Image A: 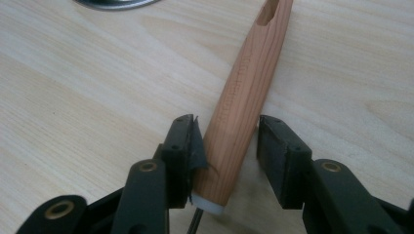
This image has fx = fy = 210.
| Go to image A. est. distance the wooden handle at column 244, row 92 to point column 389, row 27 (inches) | 4.0 |
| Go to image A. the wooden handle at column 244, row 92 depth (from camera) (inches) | 3.6 |
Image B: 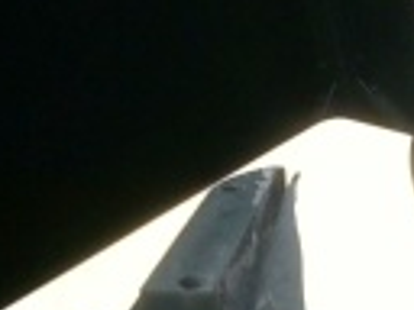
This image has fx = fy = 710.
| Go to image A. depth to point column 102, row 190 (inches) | 5.0 |
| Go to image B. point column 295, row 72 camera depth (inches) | 59.3 |
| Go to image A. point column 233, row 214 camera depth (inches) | 4.4 |
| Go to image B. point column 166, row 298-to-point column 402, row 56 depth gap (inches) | 54.0 |
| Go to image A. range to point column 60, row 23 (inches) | 6.4 |
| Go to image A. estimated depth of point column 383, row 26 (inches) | 4.8 |
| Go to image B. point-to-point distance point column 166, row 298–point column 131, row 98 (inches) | 50.9 |
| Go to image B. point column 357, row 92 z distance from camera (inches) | 59.7 |
